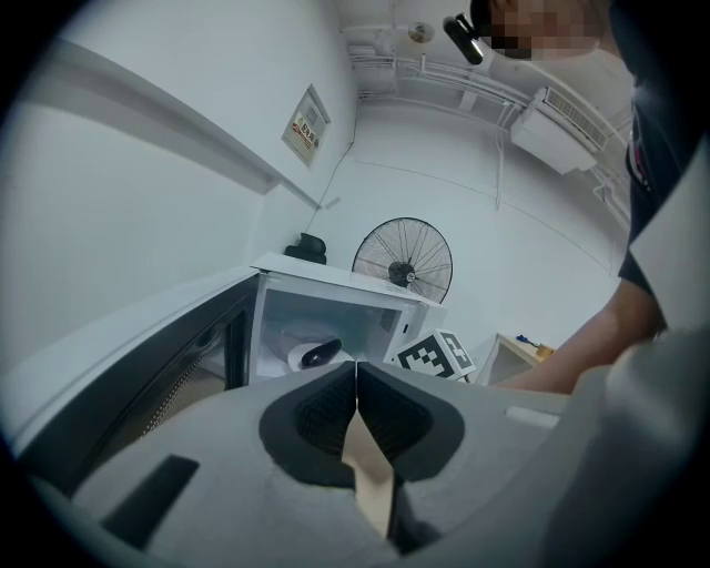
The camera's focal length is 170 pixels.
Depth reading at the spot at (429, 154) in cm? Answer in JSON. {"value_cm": 150}
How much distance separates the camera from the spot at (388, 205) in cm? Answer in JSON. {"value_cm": 163}
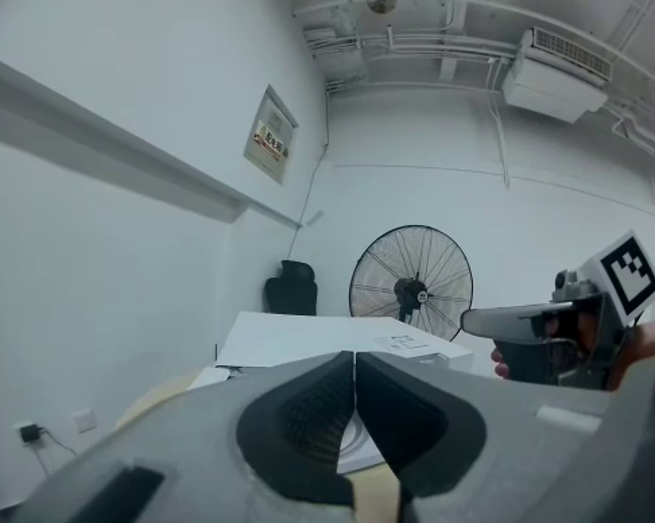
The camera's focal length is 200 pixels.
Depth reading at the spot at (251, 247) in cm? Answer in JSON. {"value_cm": 131}
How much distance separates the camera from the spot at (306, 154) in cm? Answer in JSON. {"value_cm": 167}
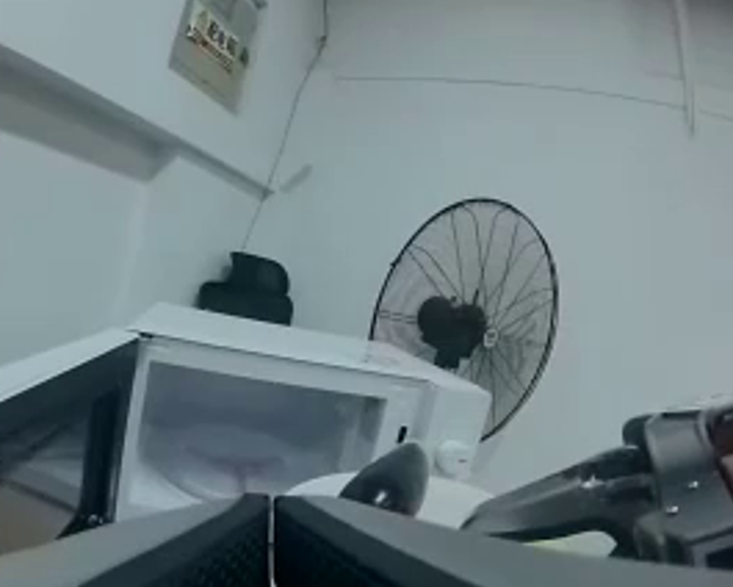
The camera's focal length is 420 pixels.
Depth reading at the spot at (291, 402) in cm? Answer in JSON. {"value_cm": 73}
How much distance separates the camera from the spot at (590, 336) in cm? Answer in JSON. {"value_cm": 165}
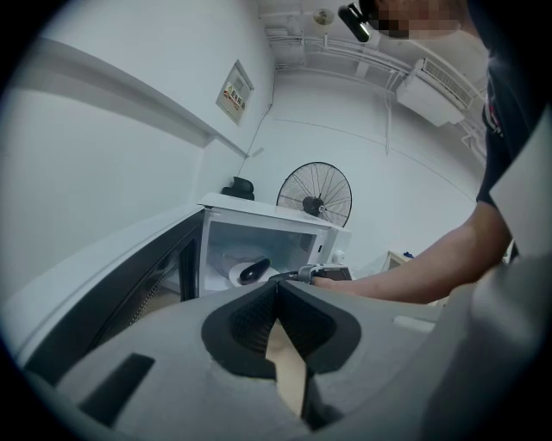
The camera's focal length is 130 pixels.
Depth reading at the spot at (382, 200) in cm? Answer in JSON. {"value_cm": 143}
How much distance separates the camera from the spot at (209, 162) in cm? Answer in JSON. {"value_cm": 109}
